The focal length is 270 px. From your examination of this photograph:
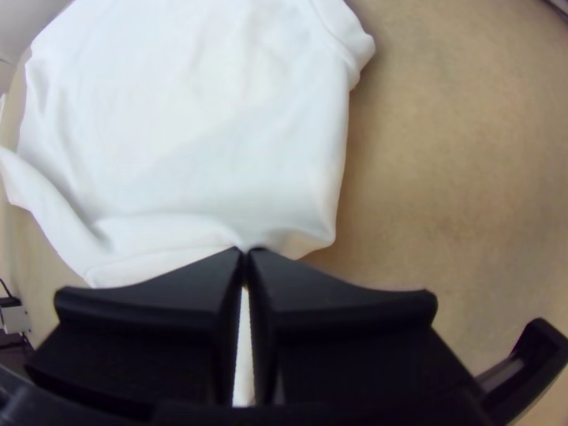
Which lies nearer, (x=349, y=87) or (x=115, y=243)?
(x=349, y=87)

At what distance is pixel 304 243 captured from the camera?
15.1 centimetres

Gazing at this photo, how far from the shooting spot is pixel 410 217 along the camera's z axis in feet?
0.481

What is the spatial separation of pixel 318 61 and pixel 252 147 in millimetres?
70

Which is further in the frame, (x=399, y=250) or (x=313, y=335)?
(x=399, y=250)

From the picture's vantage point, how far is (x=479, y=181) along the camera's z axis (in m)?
0.132

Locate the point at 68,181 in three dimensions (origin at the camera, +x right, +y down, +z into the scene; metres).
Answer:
(-0.236, -0.028, 0.229)

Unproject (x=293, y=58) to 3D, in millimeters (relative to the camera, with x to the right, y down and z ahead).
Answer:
(9, -101, 158)

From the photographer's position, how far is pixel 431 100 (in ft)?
0.460

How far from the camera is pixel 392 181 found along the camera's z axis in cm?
15.0

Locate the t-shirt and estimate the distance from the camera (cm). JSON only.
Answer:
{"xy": [184, 135], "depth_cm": 19.0}

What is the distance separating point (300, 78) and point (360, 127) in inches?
1.90

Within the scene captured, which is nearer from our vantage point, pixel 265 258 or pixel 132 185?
pixel 265 258

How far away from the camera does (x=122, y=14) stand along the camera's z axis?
230 millimetres

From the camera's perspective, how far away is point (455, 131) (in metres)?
0.136

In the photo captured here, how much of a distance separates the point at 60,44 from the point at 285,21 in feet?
1.471

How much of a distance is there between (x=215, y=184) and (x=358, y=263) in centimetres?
10.4

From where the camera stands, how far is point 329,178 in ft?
0.485
